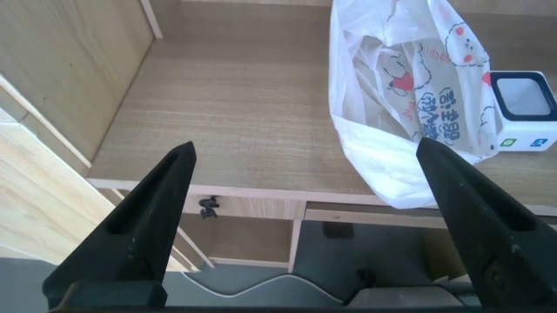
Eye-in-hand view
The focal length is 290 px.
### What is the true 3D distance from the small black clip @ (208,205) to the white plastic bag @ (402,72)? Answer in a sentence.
The distance from the small black clip @ (208,205) to the white plastic bag @ (402,72) is 42.0 centimeters.

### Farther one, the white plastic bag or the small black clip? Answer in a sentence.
Checking the white plastic bag against the small black clip, the farther from the camera turns out to be the white plastic bag.

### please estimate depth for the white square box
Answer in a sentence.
The distance from the camera to the white square box is 41.3 centimeters.

